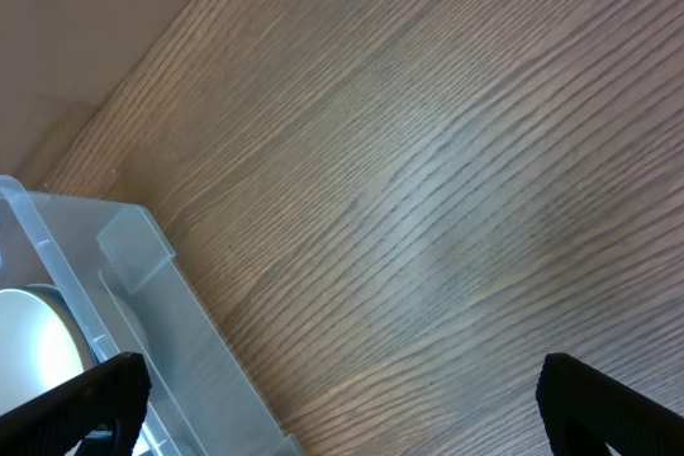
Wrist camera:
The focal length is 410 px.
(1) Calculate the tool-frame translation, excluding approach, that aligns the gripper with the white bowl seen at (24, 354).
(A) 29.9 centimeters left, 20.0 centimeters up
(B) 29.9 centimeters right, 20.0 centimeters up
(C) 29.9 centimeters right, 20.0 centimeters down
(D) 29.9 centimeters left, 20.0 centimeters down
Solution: D
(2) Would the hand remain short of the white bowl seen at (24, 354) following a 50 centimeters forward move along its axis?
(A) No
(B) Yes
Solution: A
